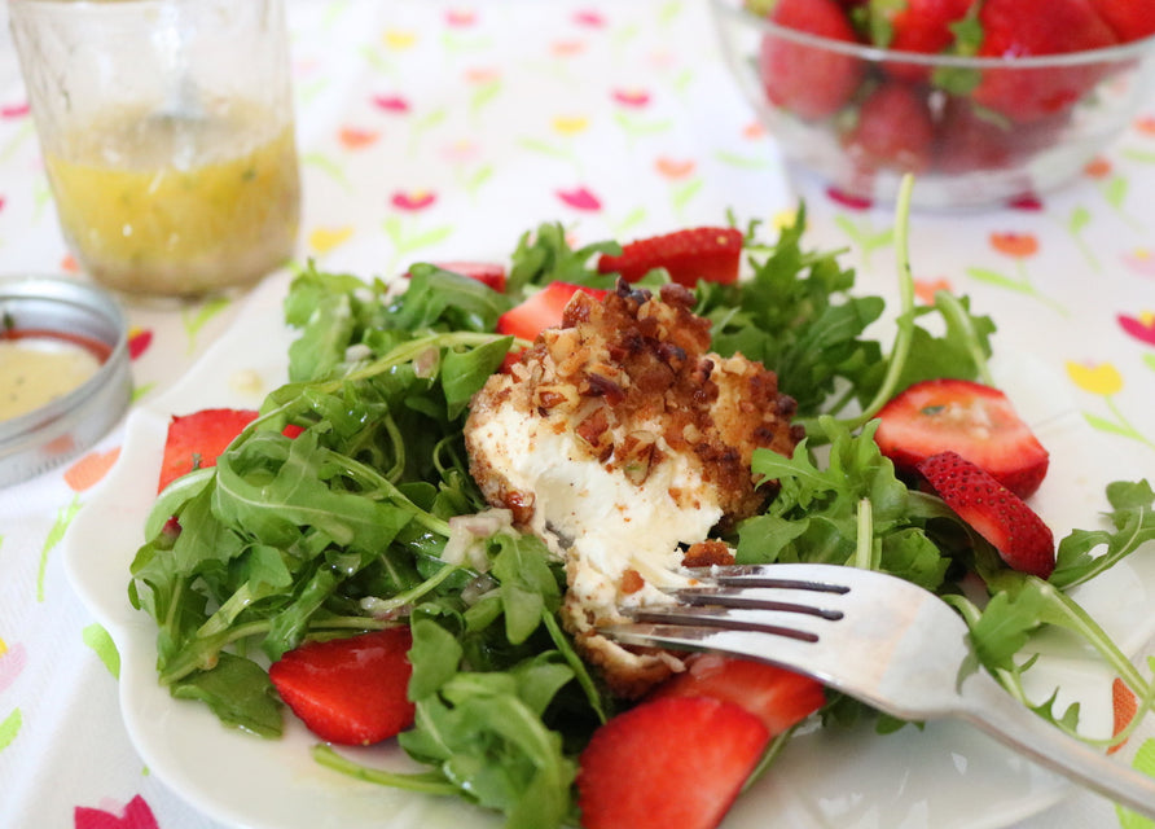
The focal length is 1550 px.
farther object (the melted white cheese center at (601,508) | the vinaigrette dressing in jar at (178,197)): The vinaigrette dressing in jar
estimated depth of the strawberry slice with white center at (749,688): 0.266 m
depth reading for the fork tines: 0.279 m
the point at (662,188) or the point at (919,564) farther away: The point at (662,188)
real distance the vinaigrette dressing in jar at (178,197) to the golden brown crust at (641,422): 0.159 m
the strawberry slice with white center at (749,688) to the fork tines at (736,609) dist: 0.017 m
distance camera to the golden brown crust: 0.310 m
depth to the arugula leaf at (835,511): 0.300 m
